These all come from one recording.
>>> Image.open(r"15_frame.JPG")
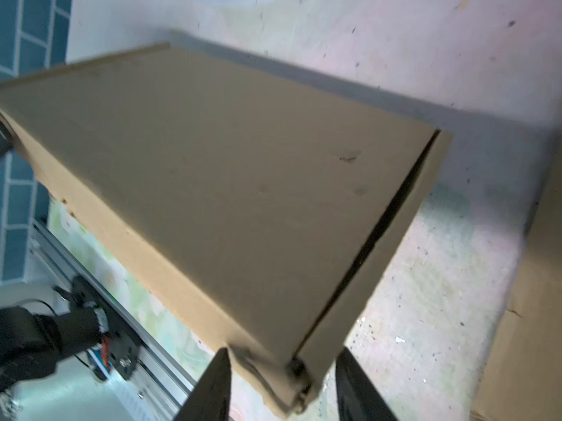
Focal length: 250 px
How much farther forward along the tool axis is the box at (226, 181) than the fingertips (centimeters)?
5.0
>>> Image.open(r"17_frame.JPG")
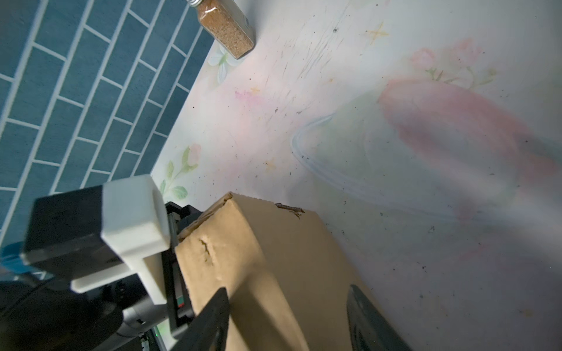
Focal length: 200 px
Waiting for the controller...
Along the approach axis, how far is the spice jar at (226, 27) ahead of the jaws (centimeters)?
33.6
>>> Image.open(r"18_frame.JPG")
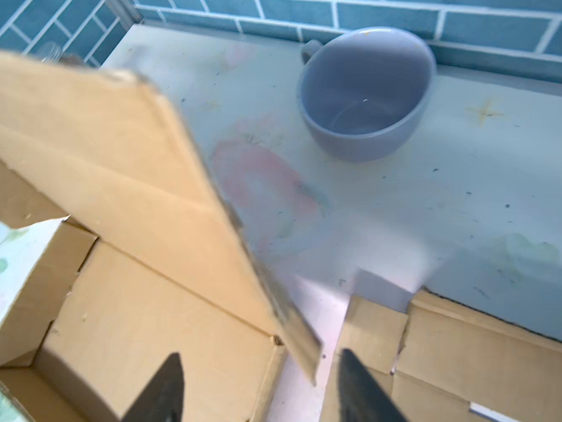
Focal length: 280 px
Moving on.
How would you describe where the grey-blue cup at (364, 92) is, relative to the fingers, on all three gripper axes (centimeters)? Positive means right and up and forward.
(12.7, 4.8, 27.5)
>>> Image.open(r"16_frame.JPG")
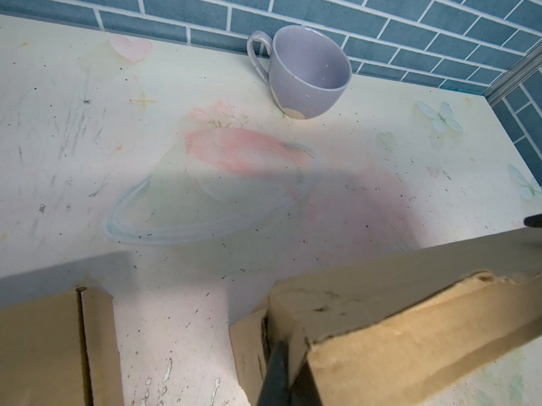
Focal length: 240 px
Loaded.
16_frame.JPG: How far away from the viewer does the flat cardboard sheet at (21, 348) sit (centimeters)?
15.6
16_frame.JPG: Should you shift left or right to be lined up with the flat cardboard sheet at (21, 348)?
left
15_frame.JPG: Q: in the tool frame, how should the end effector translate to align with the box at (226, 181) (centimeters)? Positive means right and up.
(-2.3, 5.0)
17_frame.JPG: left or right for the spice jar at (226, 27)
left
